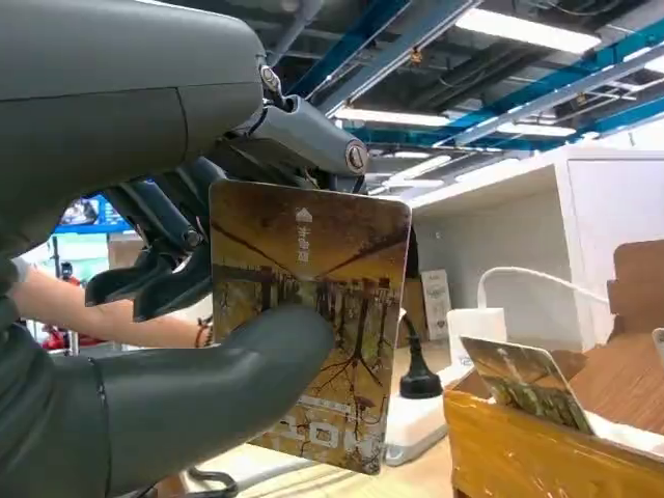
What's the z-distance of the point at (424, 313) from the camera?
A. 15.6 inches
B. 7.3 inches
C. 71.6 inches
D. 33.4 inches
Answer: D. 33.4 inches
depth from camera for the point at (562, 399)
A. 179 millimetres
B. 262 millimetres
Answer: A. 179 millimetres
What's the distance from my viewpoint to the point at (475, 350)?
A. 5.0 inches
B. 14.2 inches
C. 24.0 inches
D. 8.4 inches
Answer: D. 8.4 inches
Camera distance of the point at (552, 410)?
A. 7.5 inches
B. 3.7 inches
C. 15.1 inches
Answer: A. 7.5 inches
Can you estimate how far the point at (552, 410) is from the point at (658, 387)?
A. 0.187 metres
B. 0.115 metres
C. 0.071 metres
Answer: B. 0.115 metres
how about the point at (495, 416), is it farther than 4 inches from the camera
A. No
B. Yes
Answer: B. Yes
